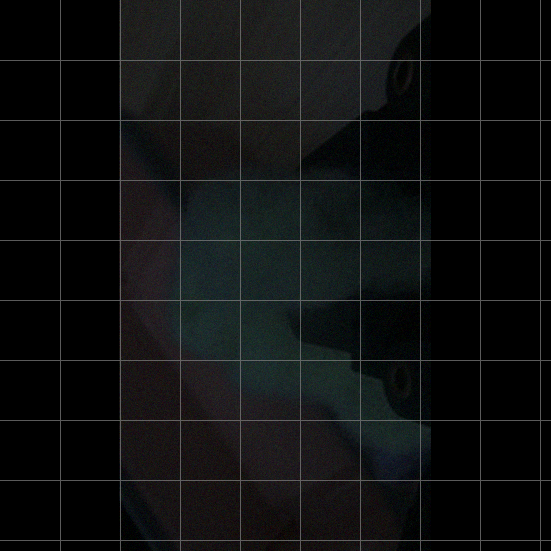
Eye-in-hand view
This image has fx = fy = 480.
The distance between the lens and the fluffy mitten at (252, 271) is eight centimetres.
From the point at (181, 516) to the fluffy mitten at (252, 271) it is twenty-nine centimetres.
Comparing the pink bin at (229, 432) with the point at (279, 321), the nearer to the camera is the point at (279, 321).
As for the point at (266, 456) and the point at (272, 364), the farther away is the point at (266, 456).
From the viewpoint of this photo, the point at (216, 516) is thirty-two centimetres away.
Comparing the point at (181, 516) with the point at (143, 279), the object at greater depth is the point at (143, 279).
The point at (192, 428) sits thirty-six centimetres from the camera.
